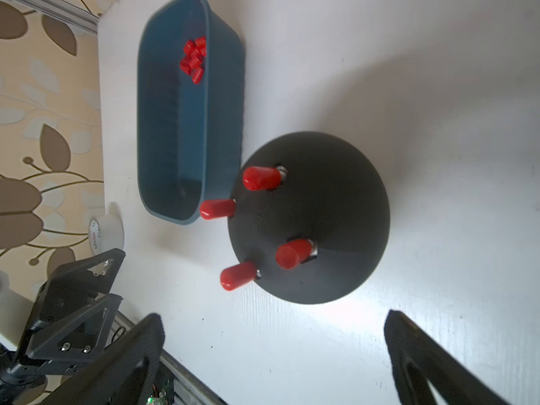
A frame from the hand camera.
Along the approach direction, how far must the gripper still advance to reach the blue tray at <189, 117>? Round it. Say it as you would aloud.
thirty-three centimetres
Whether the blue tray at <189, 117> is to the gripper's right.
no
